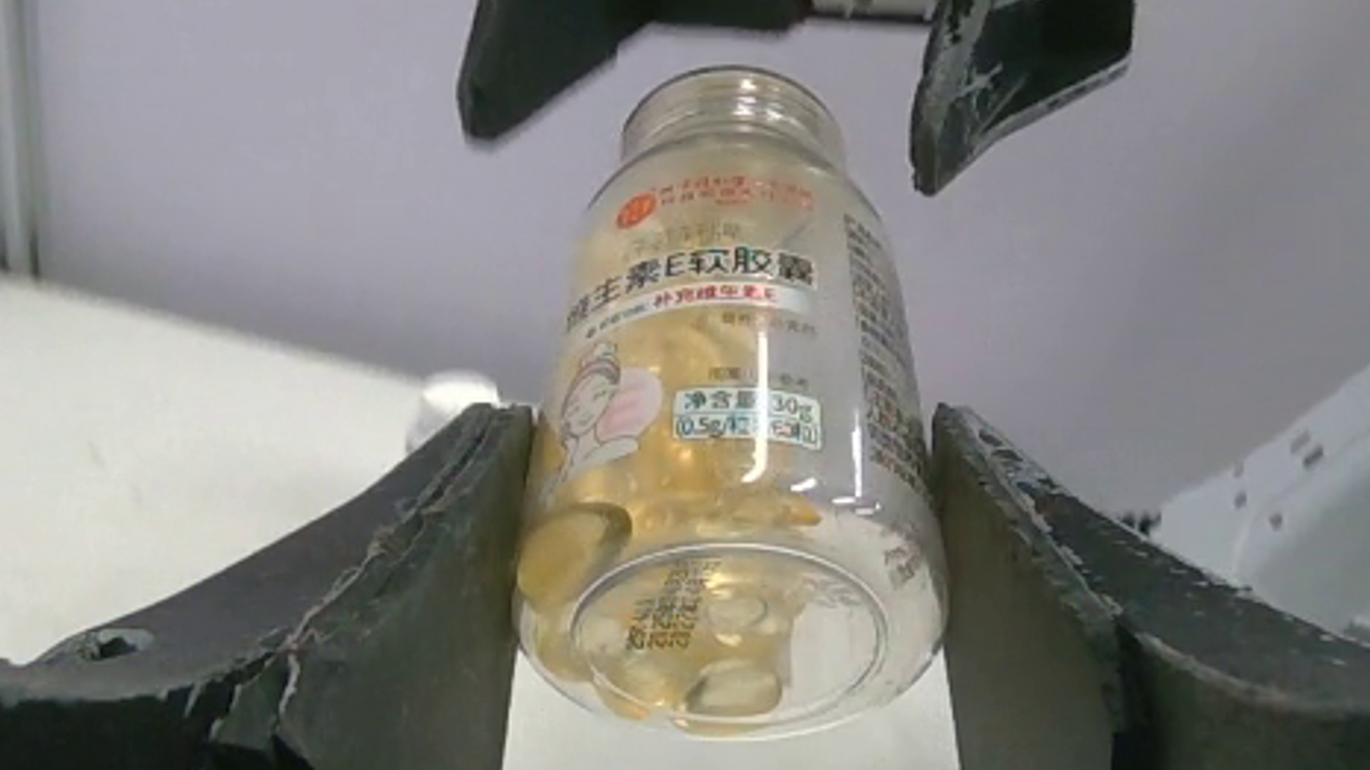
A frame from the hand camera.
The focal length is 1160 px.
**Question:** How wide is the jar at (727, 565), so I know how far to open the claw (millimetres)?
**Answer:** 45 mm

